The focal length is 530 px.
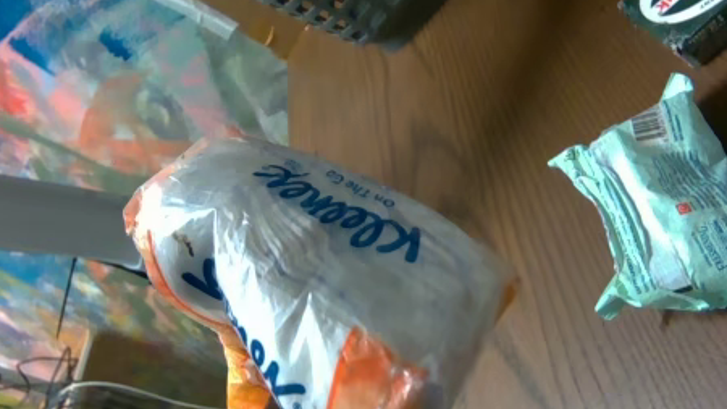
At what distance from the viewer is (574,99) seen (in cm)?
36.3

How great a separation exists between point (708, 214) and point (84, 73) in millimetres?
1043

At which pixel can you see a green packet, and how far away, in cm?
(676, 204), 24.1 cm

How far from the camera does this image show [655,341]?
260 millimetres

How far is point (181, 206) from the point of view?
0.092 metres

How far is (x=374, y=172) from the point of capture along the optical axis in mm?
548

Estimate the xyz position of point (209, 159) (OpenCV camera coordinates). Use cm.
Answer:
(-2.9, -0.9, 9.9)

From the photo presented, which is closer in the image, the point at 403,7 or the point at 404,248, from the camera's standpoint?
the point at 404,248

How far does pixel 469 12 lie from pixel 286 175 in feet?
1.543

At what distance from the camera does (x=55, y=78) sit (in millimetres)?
980

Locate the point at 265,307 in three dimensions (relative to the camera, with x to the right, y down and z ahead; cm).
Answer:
(-1.4, 1.5, 7.6)

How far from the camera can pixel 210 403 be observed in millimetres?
1904

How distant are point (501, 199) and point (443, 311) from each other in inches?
12.64

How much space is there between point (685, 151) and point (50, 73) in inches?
41.69

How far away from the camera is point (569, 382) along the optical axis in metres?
0.287

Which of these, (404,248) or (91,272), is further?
(91,272)

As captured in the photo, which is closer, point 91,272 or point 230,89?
point 230,89

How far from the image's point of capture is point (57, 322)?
1.552 meters
